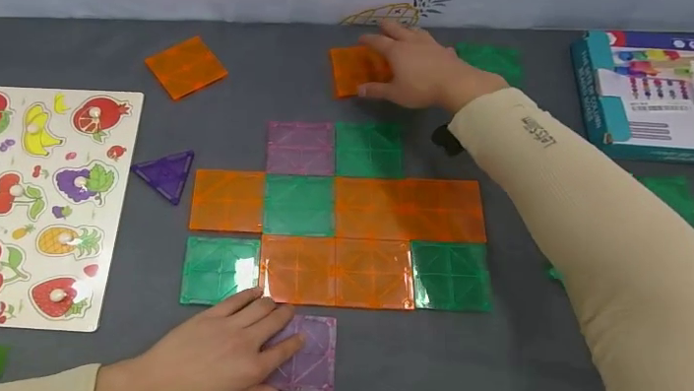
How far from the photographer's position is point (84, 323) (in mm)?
390

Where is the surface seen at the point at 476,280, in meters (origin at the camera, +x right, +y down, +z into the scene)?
(0.123, 0.093, 0.478)

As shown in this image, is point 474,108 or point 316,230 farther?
point 316,230

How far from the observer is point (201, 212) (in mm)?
451

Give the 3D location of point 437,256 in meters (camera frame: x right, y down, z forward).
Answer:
(0.088, 0.068, 0.480)

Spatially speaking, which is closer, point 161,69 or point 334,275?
point 334,275

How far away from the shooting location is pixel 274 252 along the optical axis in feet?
1.480

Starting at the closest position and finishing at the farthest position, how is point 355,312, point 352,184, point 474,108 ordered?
point 474,108, point 355,312, point 352,184

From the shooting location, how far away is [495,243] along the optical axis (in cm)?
49.8

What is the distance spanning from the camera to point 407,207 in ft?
1.633

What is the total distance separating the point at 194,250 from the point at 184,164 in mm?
110

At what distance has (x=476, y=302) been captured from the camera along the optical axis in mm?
471

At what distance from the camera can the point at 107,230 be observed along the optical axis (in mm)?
429

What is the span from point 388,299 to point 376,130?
210 millimetres

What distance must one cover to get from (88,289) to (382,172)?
33.3 centimetres

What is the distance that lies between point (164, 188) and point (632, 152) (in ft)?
1.607

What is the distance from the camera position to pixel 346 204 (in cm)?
48.6

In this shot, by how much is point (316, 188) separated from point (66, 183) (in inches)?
10.66

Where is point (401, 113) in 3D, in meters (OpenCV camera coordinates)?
(0.061, -0.106, 0.553)

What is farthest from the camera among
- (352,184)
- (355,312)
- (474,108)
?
(352,184)

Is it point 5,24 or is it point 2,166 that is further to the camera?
point 5,24

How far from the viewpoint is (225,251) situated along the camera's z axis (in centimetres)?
44.0

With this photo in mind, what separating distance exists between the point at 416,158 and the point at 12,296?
0.446 metres
